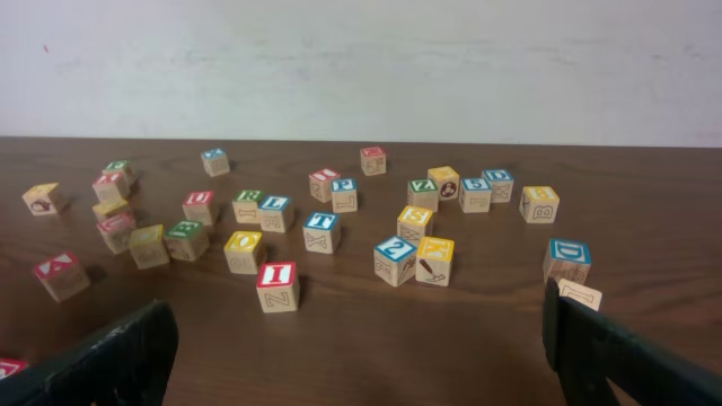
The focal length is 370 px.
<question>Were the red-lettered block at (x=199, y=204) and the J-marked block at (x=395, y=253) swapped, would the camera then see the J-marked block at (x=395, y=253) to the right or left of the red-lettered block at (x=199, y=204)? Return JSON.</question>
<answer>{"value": "left"}</answer>
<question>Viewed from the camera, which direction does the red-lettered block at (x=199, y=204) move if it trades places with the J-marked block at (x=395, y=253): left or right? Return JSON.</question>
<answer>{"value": "right"}</answer>
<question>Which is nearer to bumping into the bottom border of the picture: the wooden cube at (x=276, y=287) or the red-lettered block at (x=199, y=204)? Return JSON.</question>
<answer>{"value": "the wooden cube"}</answer>
